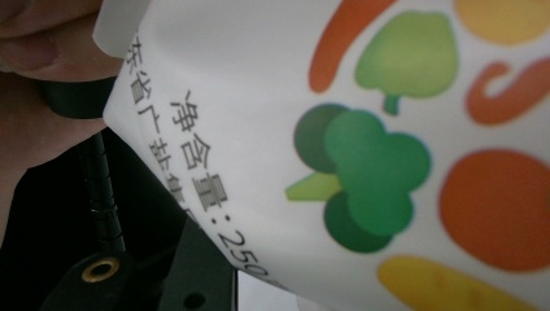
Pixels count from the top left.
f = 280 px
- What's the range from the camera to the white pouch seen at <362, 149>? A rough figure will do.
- approximately 6 centimeters
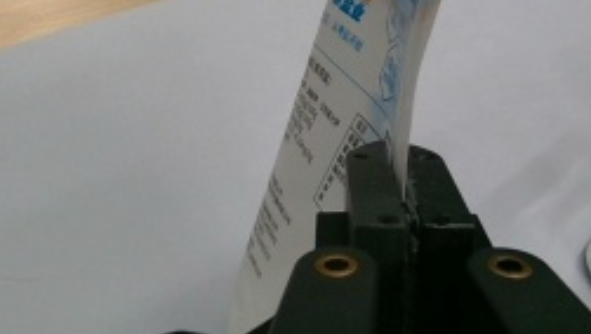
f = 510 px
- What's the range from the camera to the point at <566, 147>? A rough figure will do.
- approximately 31 centimeters
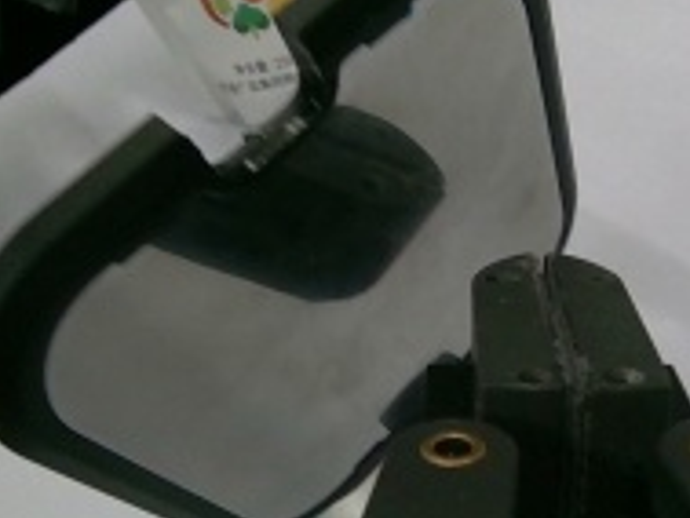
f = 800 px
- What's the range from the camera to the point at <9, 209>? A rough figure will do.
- approximately 44 centimeters
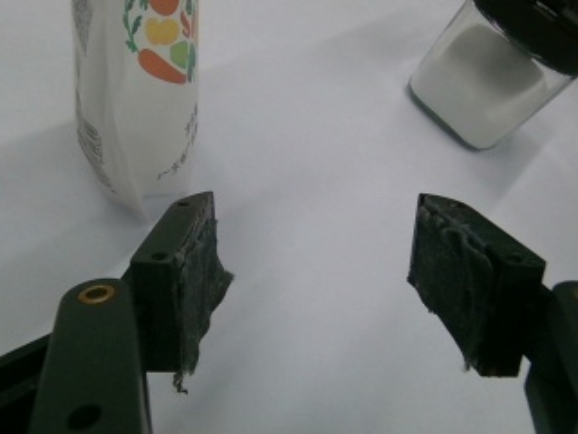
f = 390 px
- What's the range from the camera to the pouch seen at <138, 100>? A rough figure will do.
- approximately 12 centimeters
